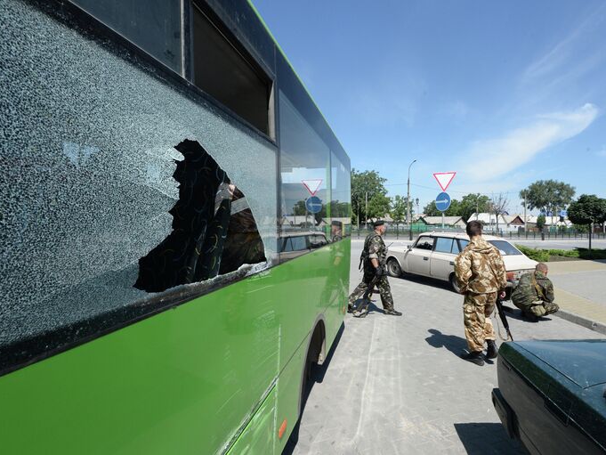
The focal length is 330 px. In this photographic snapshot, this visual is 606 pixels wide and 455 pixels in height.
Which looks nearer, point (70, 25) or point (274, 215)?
point (70, 25)

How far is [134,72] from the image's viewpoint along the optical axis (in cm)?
103

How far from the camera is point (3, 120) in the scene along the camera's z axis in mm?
673

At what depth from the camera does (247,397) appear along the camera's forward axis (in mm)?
1736

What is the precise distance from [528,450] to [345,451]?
4.54ft

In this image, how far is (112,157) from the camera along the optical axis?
3.09 feet

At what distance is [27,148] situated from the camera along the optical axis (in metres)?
0.72

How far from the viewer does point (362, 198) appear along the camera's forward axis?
65590mm

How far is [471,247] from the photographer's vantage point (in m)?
4.32

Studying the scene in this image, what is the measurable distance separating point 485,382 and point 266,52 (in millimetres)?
4337

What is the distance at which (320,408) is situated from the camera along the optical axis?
3482 mm

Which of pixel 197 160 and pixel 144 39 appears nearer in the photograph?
pixel 144 39

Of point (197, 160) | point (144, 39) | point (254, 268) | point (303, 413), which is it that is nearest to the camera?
point (144, 39)

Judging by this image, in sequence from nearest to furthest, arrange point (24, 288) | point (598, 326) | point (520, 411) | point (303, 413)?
point (24, 288) < point (520, 411) < point (303, 413) < point (598, 326)

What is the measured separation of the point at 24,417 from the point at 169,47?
1.17m

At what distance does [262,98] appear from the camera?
7.01ft

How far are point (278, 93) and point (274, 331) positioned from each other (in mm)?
1603

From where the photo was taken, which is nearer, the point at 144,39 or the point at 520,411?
the point at 144,39

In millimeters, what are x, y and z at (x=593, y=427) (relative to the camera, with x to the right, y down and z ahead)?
(1440, 990, 1610)

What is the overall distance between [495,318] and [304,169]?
196 inches

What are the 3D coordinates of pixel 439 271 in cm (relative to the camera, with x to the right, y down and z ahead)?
(381, 122, 915)

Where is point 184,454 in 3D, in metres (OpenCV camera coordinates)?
(-0.44, 0.85, 1.25)

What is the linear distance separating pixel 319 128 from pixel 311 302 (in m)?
1.81
